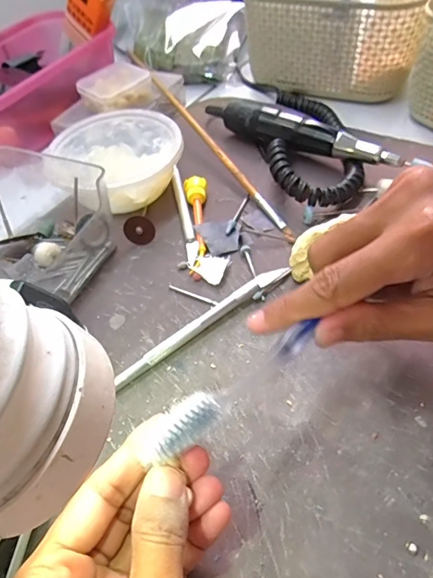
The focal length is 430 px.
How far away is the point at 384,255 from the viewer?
0.181 m

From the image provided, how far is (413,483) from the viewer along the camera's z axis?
0.200 m

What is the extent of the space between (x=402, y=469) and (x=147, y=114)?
1.034 feet

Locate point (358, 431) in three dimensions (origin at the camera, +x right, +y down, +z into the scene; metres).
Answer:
(0.073, 0.074, 0.218)

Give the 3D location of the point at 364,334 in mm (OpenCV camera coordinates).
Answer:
(68, 22, 198)

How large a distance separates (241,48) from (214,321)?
1.165 ft

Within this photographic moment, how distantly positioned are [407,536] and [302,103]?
0.364m

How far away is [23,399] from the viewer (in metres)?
0.095

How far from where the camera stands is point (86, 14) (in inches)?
17.15

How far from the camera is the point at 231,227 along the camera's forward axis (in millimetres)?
321

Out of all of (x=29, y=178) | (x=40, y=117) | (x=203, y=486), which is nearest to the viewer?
(x=203, y=486)

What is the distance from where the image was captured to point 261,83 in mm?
460

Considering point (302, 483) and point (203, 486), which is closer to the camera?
point (203, 486)

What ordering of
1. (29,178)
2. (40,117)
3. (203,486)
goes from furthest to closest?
(40,117) > (29,178) > (203,486)

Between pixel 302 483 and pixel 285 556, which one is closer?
pixel 285 556

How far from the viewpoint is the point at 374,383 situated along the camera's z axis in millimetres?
236

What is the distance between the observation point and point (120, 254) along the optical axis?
0.317 m

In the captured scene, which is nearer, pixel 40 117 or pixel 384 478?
pixel 384 478

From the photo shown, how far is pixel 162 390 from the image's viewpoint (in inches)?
9.47

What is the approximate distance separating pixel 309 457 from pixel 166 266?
0.160m

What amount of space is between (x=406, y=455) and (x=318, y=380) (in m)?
0.057

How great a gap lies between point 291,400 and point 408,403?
62 mm

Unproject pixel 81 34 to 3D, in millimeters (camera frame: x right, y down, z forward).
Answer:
(-137, -254, 447)
